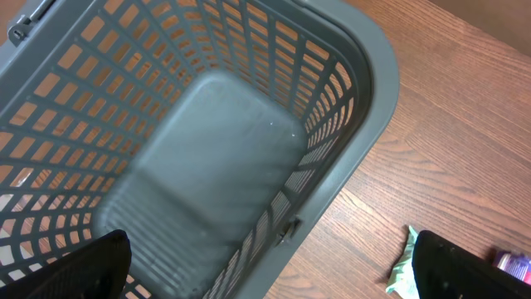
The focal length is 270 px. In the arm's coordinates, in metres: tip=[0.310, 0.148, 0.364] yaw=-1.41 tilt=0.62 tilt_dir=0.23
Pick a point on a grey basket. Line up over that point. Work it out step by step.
Grey basket: at (233, 90)
Spot straight below the gripper: (275, 205)
Offset right in the picture ≈ -0.075 m
Offset up in the picture ≈ 0.195 m
Picture right, in the arm's axes = (cos(yaw), sin(yaw)) = (cos(-1.41), sin(-1.41)) = (0.160, -0.987)
Picture up, in the arm's axes = (-sin(yaw), cos(yaw)) = (0.987, 0.160)
Move = offset right * picture right + offset up * picture up = -0.075 * (0.160, -0.987) + 0.195 * (0.987, 0.160) = (0.180, 0.105) m
New position = tip + move = (0.310, 0.148) + (0.180, 0.105) = (0.490, 0.253) m
Distance to move = sqrt(0.180^2 + 0.105^2) = 0.208 m
Lined up before moving (within 0.02 m)? 0.208 >= 0.02, so no
